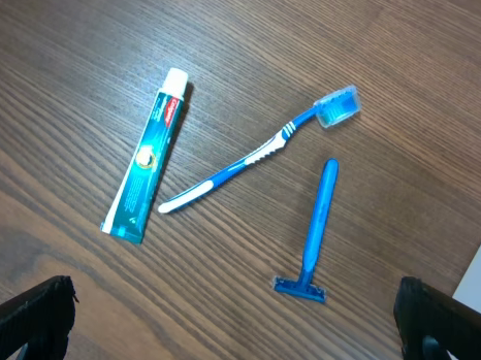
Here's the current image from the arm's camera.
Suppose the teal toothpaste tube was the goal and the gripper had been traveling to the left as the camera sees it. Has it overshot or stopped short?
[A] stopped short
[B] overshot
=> [A]
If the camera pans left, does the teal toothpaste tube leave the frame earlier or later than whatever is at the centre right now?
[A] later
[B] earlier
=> [A]
